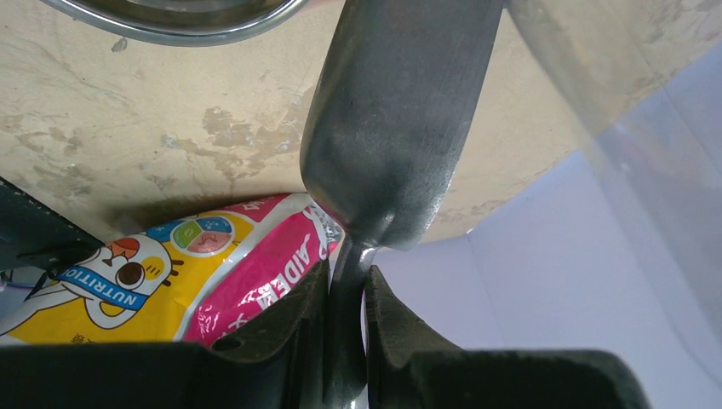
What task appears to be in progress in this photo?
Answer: The robot appears to be using a tool to scoop or transfer something near a metal container.
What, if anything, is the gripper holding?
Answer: The gripper is holding a dark grey metal scoop by its handle.
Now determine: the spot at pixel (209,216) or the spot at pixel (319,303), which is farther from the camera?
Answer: the spot at pixel (209,216)
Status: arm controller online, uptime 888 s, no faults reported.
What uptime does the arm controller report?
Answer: The arm controller reports an uptime of 888 s.
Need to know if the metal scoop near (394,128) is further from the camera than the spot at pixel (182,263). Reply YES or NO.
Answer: NO
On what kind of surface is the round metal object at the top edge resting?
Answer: On a worn beige surface.
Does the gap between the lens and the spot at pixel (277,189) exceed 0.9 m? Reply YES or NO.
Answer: NO
